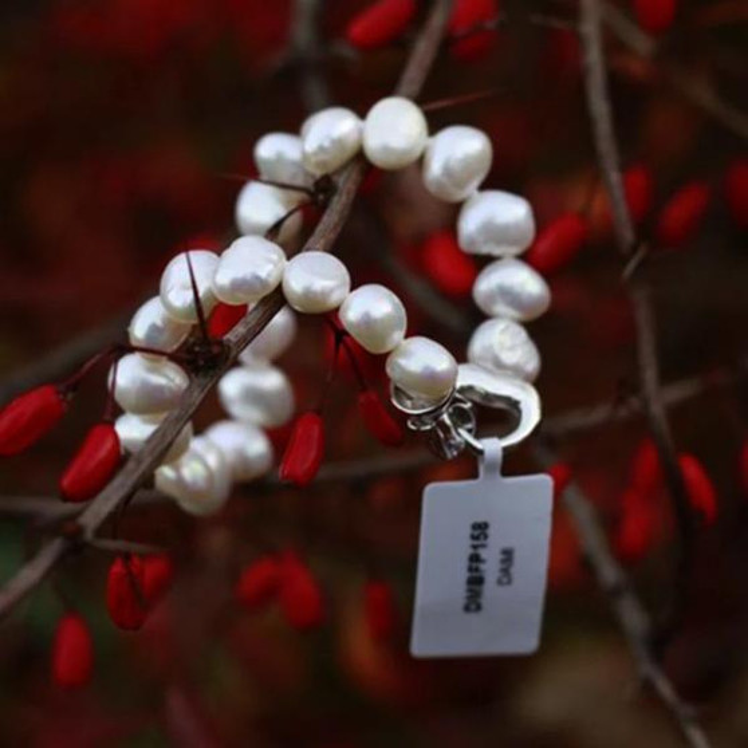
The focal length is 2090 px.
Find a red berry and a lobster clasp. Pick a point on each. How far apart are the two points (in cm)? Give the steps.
Red berry: at (91, 464), depth ≈ 22.8 cm
Lobster clasp: at (461, 413), depth ≈ 24.9 cm
Offset across the image ≈ 4.2 cm
Depth offset = 24.9 - 22.8 = 2.1 cm
Straight-line distance = sqrt(offset across the image^2 + depth offset^2) = sqrt(4.2^2 + 2.1^2) = 4.7 cm
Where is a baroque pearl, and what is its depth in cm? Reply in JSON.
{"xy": [511, 291], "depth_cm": 26.1}
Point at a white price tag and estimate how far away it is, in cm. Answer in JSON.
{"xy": [483, 563], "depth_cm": 25.7}
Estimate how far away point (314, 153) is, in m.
0.252
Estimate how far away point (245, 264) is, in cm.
23.0
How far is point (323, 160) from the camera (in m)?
0.252
